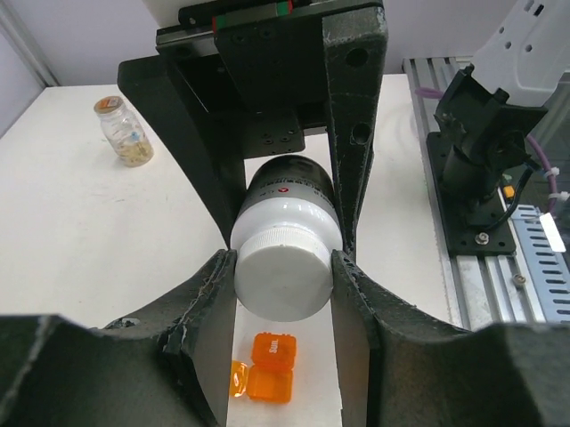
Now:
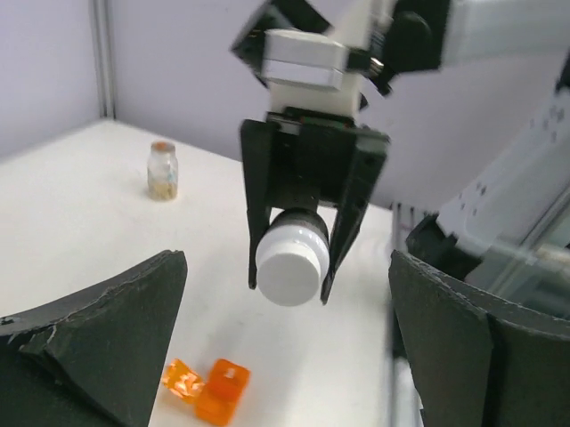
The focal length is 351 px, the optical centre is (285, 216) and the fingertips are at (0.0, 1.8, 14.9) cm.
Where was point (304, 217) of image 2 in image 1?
[285, 176]
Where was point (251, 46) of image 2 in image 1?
out of view
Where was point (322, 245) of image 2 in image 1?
[321, 214]
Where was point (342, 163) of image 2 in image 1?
[314, 65]
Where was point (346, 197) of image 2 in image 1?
[334, 129]
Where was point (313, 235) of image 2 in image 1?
[304, 204]
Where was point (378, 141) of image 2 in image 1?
[363, 13]
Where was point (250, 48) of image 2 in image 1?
out of view
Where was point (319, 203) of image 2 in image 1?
[304, 133]
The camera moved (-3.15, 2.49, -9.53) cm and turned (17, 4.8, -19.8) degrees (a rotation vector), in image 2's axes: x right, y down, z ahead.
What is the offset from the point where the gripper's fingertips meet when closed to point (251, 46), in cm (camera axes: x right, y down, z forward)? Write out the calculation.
Match in image 1: out of view, so can't triangulate
Depth by eye: about 27.2 cm
Right of the camera: about -2.6 cm
Down from the camera: about -13.4 cm
Offset = (right, down, depth) - fingertips = (-2.6, -13.4, 27.2) - (0.0, 1.8, 14.9) = (-2.6, -15.2, 12.3) cm
Between the fingers? no
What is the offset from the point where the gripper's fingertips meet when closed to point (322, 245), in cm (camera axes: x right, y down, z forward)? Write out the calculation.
Match in image 1: (321, 214)
Lens distortion: small
Without the rotation = (321, 214) rotated by (-17, -4.8, 19.8) degrees = (273, 327)
Shift in y = 327 - 245 = 82 px
Pixels from centre = 327 - 216 = 111 px
Depth = (focal length * move down - pixels from centre * move ahead) / shift = (351 * 2.49 - 111 * (-9.53)) / 82 = (873.99 - (-1057.83)) / 82 = 1931.82 / 82 = 23.6 cm
Right of the camera = (x - centre x) * depth / focal length = (322 - 285) * 23.6 / 351 = 2.5 cm
Down from the camera = (y - centre y) * depth / focal length = (245 - 216) * 23.6 / 351 = 1.9 cm
Offset = (right, down, depth) - fingertips = (2.5, 1.9, 23.6) - (0.0, 1.8, 14.9) = (2.5, 0.1, 8.7) cm
Between the fingers? no
